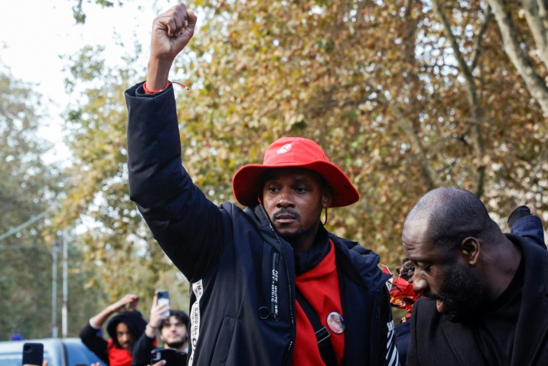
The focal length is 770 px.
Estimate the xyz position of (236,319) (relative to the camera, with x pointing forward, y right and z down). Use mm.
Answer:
(2916, -140, 512)

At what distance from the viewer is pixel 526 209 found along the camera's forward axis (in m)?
4.02

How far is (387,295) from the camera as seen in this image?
3387 millimetres

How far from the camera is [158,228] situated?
2.84 meters

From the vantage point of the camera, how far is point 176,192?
2824 millimetres

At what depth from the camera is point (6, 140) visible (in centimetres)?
3406

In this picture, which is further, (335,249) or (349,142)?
(349,142)

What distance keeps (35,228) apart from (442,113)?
24530mm

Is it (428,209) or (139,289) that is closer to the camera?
(428,209)

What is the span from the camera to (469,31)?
45.9ft

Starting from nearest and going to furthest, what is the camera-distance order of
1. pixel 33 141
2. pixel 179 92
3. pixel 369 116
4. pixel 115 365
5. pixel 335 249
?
1. pixel 335 249
2. pixel 115 365
3. pixel 369 116
4. pixel 179 92
5. pixel 33 141

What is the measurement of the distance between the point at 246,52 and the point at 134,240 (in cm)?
1103

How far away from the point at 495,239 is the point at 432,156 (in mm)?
10672

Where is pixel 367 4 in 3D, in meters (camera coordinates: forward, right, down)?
(12.52, 1.52, -2.89)

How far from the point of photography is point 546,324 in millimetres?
2615

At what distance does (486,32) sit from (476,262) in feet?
39.2

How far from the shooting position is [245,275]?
297cm

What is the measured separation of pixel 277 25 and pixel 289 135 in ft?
5.46

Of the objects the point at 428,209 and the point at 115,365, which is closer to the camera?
the point at 428,209

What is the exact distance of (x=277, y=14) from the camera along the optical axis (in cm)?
1161

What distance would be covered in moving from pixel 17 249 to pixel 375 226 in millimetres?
24801

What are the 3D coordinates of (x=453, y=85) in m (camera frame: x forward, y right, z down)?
(13.45, 3.12, -1.70)

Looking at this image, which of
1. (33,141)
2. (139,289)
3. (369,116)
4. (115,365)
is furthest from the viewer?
(33,141)
